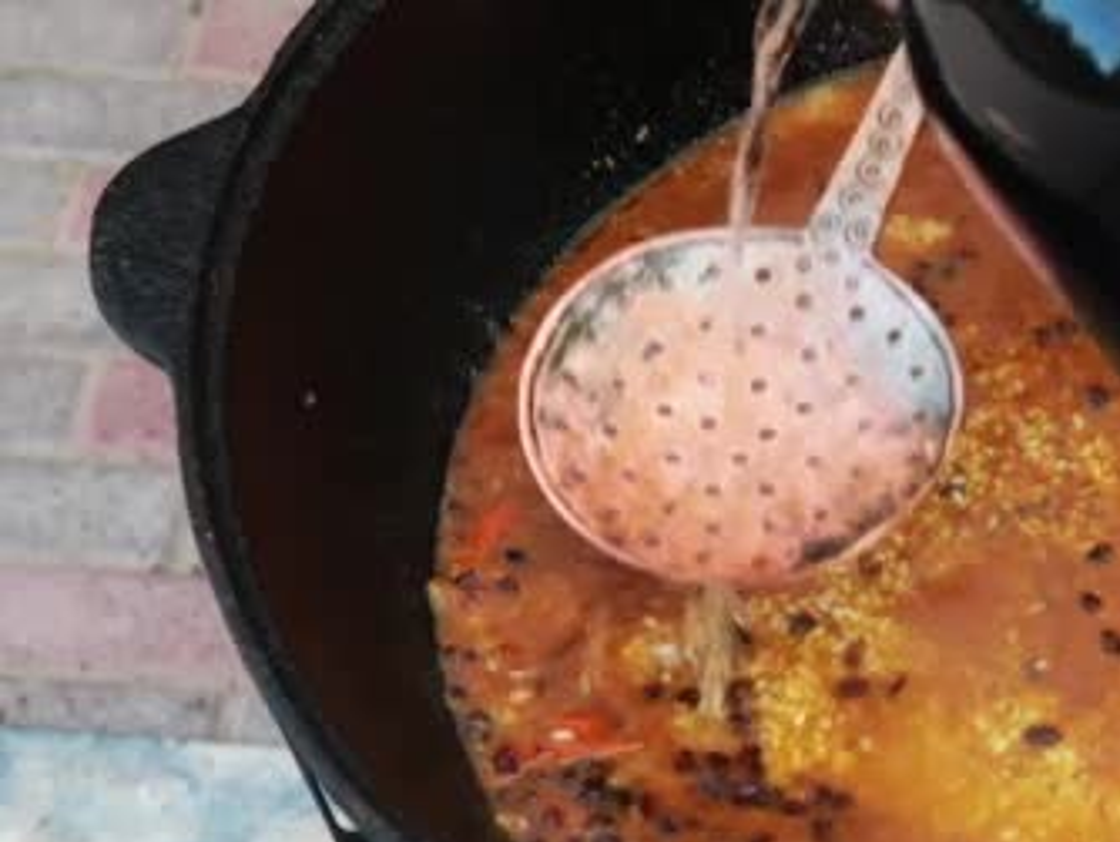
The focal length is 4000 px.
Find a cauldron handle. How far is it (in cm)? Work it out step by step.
Location: (162, 236)
Edge pixels: (129, 343), (199, 125)
Apparent size = √((199 - 129)² + (343 - 125)²) = 229 px
Physical size ≈ 7.4 cm
Depth = focal length × physical size / apparent size = 4000 × 7.4 / 229 = 129.3 cm
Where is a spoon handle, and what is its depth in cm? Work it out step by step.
Location: (870, 166)
Edge pixels: (836, 246), (903, 51)
Apparent size = √((903 - 836)² + (246 - 51)²) = 206 px
Physical size ≈ 7.2 cm
Depth = focal length × physical size / apparent size = 4000 × 7.2 / 206 = 139.8 cm
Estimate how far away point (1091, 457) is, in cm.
141.9
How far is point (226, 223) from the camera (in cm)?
126.2
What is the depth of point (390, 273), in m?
1.388
